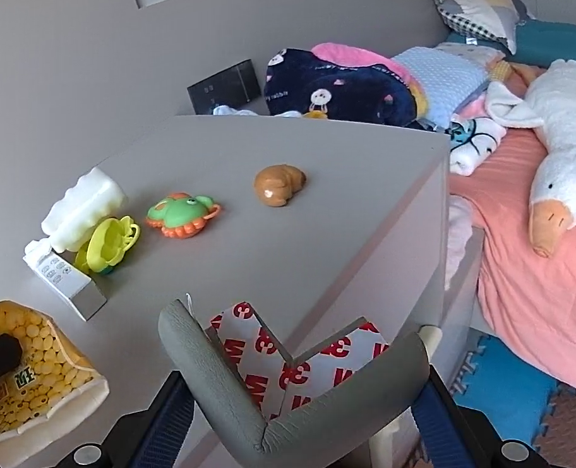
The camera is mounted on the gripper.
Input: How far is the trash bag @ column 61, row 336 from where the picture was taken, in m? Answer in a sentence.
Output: No trash bag in view, so I can't say.
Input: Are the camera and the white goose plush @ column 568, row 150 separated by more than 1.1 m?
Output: no
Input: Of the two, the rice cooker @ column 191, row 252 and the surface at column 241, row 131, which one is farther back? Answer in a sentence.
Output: I can't spot any rice cooker.
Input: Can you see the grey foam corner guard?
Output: yes
